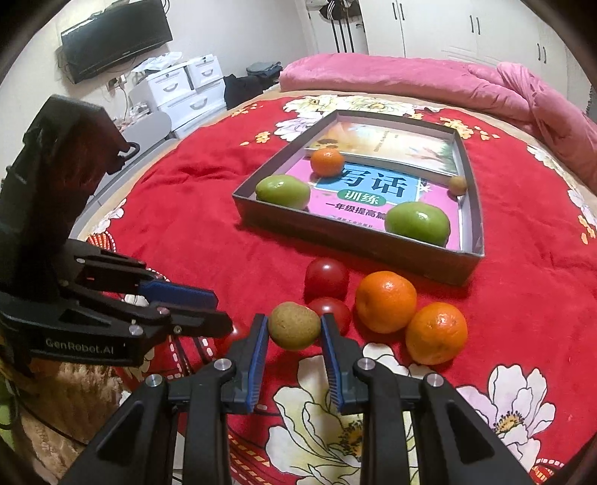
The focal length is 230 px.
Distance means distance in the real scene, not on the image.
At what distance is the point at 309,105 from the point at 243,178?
0.29 m

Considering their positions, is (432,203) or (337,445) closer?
(337,445)

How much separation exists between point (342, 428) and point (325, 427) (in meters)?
0.01

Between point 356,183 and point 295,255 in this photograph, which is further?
point 356,183

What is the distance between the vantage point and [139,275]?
13.4 cm

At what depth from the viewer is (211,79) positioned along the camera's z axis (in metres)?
1.20

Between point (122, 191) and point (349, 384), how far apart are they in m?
0.64

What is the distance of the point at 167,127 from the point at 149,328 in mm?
1373

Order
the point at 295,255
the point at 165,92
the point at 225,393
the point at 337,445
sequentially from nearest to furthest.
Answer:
the point at 225,393, the point at 337,445, the point at 295,255, the point at 165,92

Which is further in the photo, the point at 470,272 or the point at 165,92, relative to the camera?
the point at 165,92

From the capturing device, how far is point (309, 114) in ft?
1.44

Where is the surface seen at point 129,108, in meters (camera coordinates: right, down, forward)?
(-1.007, -0.842, 0.939)

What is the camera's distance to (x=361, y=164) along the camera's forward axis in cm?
27.6

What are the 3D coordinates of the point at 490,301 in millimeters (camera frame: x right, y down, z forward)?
(147, 41, 126)

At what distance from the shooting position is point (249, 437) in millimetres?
107

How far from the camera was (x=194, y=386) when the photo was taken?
0.06 m

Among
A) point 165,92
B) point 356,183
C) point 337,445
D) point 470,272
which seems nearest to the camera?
point 337,445

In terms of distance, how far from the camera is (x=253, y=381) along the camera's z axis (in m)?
0.07

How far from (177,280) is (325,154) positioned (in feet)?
0.68

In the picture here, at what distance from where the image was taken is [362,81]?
593mm

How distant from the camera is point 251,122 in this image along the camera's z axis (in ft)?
1.54

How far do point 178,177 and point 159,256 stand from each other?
19.8 cm

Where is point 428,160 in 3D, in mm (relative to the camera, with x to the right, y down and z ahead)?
(167, -110, 251)
